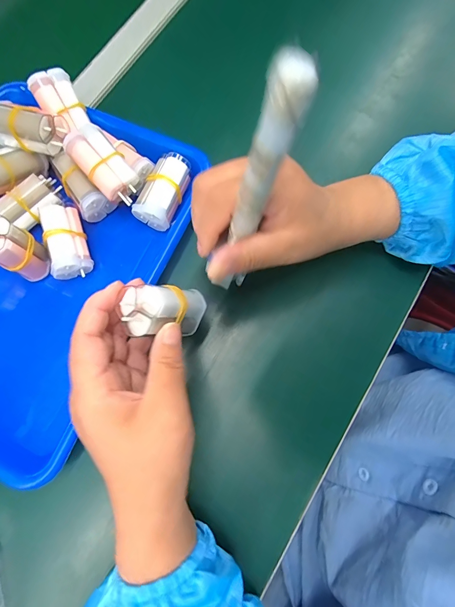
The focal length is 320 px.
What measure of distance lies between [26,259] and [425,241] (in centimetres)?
34.8

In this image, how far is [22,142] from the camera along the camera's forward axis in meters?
0.29

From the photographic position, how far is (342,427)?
328 millimetres

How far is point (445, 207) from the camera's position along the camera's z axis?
24.5cm

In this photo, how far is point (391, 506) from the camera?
291 millimetres

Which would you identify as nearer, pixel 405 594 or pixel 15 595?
pixel 405 594

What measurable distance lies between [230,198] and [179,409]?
0.13 m

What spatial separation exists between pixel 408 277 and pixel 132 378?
27.0 centimetres

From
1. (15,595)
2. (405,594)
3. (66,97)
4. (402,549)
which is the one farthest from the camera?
(66,97)

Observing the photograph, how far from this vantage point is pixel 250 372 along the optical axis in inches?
13.99

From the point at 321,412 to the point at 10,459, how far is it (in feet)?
0.93

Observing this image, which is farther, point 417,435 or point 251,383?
point 251,383

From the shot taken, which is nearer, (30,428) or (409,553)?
(409,553)

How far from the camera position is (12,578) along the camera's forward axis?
0.26 metres

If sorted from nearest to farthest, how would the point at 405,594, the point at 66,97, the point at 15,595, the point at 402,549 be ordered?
1. the point at 405,594
2. the point at 402,549
3. the point at 15,595
4. the point at 66,97

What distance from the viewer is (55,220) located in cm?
29.8

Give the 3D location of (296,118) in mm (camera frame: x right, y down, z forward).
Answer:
(28, -75, 130)

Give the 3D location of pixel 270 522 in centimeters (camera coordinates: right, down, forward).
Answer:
(3.9, 19.8, 29.2)

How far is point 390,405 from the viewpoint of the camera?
0.30 meters

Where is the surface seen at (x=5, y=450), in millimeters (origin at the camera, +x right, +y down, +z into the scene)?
(-183, 121, 267)

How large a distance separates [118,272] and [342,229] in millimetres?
226

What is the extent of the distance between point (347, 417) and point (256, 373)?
0.10m

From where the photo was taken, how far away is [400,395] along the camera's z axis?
0.987ft
